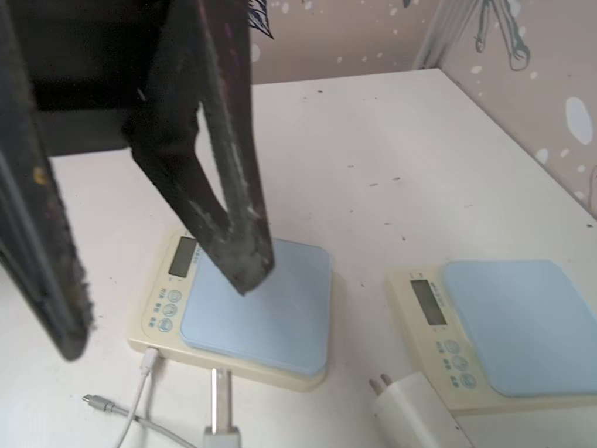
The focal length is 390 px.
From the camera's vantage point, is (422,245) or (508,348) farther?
(422,245)

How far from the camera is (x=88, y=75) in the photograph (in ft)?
0.38

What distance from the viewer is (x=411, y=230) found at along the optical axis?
0.50m

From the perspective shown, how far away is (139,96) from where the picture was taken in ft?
0.44

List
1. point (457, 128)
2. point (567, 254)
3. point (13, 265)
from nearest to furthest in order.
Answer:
point (13, 265) → point (567, 254) → point (457, 128)

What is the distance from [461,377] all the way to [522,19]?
55.7 cm

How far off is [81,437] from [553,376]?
38.9 cm

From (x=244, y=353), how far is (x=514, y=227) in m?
0.38

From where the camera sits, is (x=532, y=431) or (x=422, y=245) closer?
(x=532, y=431)

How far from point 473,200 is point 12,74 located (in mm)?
558

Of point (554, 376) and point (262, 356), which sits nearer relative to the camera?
point (262, 356)

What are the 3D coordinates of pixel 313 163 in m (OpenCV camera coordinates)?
(0.013, -0.072, 0.542)

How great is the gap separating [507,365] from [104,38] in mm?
382

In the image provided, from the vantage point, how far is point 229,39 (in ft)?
0.35

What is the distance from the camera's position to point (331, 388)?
34.9 centimetres

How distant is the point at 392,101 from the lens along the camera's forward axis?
0.68 metres

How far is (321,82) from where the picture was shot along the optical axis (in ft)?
2.24

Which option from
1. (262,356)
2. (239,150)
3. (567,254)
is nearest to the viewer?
(239,150)

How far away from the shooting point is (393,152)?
0.59 metres

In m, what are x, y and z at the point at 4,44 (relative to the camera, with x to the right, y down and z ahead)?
(-0.054, -0.031, 0.065)

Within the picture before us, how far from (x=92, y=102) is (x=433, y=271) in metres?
0.38

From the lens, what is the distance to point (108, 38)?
10.8 centimetres

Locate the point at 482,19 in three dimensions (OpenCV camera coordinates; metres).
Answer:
(0.289, -0.310, 0.752)
